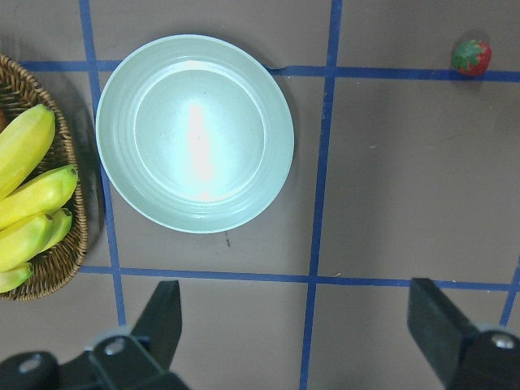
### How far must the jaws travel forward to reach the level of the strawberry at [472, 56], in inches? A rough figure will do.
It's 8 in.

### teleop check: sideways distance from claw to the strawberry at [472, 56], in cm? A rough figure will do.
Looks like 17 cm right.

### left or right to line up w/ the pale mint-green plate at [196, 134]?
It's left for the pale mint-green plate at [196, 134].

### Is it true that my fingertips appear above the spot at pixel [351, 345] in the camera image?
Yes.

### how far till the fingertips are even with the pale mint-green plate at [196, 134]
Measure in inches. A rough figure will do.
10 in along the approach axis.

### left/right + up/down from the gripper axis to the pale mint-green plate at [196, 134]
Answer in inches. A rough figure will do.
Move the gripper 4 in left and 2 in up.

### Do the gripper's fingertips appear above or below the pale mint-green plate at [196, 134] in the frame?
The gripper's fingertips appear below the pale mint-green plate at [196, 134] in the frame.

